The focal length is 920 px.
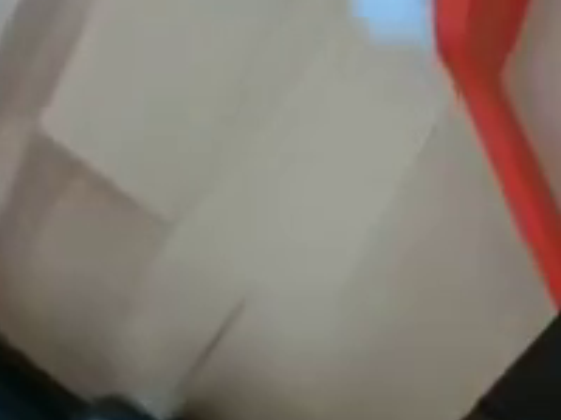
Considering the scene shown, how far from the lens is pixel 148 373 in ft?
0.835

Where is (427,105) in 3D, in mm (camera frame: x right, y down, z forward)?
(34, -24, 210)

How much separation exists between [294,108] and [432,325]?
2.42 inches

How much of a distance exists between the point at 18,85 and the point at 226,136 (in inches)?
2.40

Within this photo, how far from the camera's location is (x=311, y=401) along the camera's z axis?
0.234 meters

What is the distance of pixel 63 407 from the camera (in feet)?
0.837

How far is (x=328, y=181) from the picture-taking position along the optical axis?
22.4 cm

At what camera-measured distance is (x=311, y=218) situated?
0.227 metres

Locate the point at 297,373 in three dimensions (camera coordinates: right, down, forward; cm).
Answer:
(0.5, 4.1, 23.5)

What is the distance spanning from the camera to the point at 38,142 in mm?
259

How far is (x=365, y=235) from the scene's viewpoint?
22.1cm

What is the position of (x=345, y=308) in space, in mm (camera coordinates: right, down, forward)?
(16, 24, 226)

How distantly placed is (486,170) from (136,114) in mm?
91

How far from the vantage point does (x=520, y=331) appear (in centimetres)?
20.7

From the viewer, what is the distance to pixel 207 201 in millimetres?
239

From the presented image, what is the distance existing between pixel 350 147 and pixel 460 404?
2.62 inches
